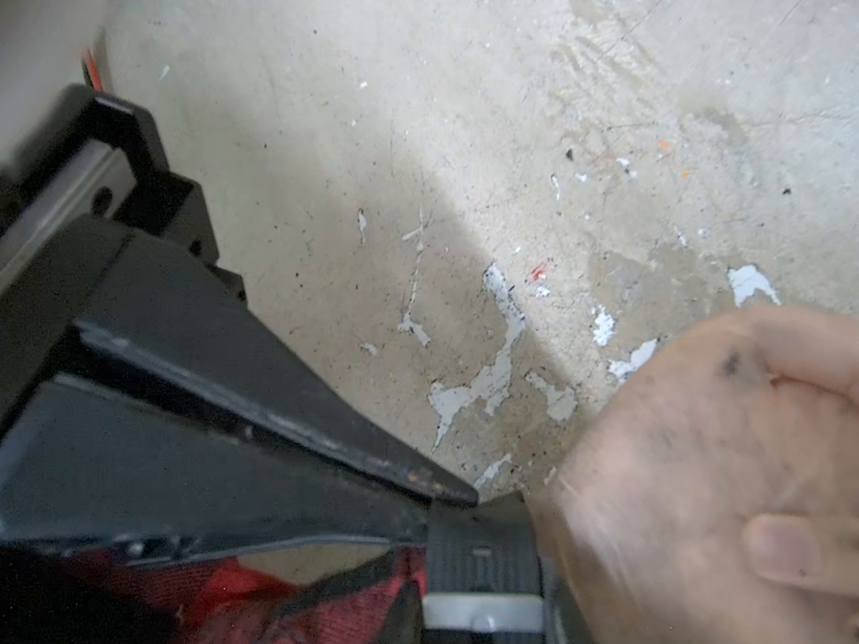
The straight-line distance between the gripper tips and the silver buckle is 1.0 cm.
